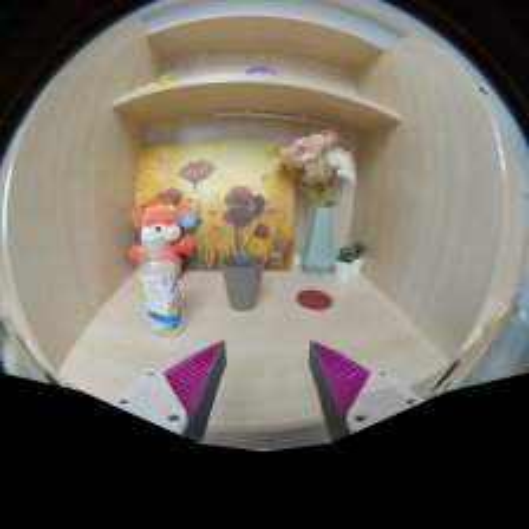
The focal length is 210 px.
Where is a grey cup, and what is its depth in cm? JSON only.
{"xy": [244, 284], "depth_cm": 39.6}
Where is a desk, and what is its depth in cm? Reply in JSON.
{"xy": [260, 331], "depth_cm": 37.2}
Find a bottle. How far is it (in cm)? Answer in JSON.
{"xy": [161, 294], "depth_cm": 29.8}
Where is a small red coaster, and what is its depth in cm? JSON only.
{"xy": [315, 298], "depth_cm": 49.1}
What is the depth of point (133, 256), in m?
0.47
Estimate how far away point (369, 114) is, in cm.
38.9
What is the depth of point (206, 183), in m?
0.56
